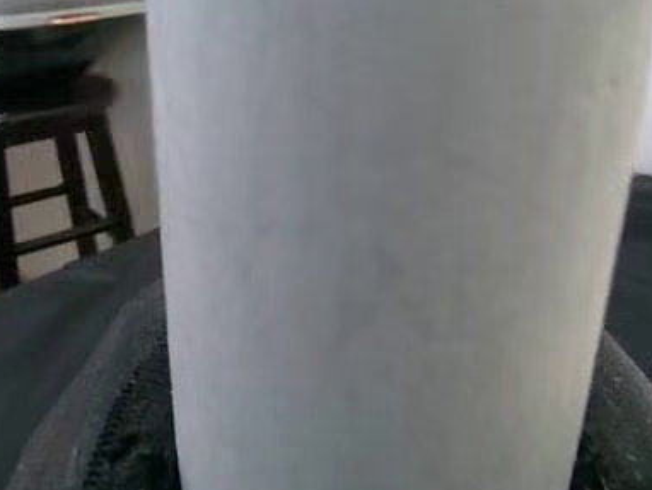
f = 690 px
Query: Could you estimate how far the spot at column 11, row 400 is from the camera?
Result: Depth: 12.8 inches.
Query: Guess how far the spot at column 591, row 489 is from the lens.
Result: Close to 2.5 inches.
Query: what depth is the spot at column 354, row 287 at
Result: Its depth is about 2.1 inches.
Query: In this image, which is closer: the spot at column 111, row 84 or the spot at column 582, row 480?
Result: The spot at column 582, row 480 is closer.
